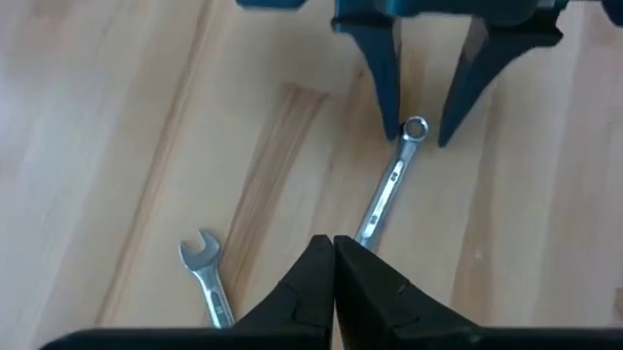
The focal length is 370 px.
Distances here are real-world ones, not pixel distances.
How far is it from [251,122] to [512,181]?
0.514 ft

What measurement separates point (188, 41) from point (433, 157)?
6.50 inches

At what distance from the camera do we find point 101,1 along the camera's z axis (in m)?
0.231

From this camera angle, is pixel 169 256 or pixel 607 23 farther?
pixel 607 23

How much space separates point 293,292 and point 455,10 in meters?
0.103

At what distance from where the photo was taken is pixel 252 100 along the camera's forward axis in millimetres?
222

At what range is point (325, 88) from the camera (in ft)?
0.738

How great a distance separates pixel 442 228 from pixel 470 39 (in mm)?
101

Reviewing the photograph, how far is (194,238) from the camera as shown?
0.205 m

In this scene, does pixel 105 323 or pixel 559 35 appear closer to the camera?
pixel 559 35

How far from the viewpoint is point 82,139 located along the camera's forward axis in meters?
0.213

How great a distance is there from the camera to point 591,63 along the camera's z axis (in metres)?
0.234

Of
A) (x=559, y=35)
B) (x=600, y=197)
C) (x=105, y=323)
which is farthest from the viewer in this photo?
(x=600, y=197)

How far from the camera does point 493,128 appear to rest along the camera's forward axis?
22.4 centimetres

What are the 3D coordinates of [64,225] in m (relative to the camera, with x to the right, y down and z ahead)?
(-0.142, 0.029, 0.204)

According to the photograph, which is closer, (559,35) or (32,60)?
(559,35)

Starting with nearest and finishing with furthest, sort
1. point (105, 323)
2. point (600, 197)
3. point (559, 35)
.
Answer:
point (559, 35) → point (105, 323) → point (600, 197)

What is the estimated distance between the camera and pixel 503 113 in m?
0.226

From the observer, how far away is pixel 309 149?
0.713ft

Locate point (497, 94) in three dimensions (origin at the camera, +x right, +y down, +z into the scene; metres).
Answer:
(0.113, -0.049, 0.228)

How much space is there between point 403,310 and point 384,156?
0.161 meters

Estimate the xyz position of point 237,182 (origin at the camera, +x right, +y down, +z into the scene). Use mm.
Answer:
(-43, 4, 212)

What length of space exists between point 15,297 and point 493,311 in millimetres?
266
